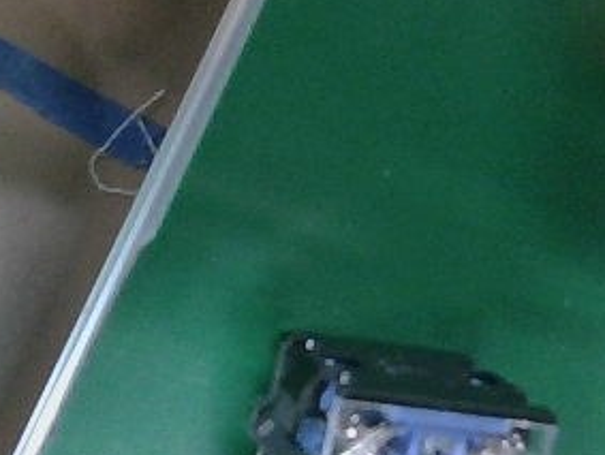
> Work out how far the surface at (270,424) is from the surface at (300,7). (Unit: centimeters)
6.3 cm.
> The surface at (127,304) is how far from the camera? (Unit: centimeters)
14.8 cm.
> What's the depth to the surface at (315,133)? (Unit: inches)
5.8 in.
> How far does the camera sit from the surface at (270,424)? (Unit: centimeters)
15.4 cm.
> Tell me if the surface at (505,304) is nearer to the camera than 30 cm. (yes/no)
Yes.
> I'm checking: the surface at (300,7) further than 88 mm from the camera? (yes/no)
Yes.
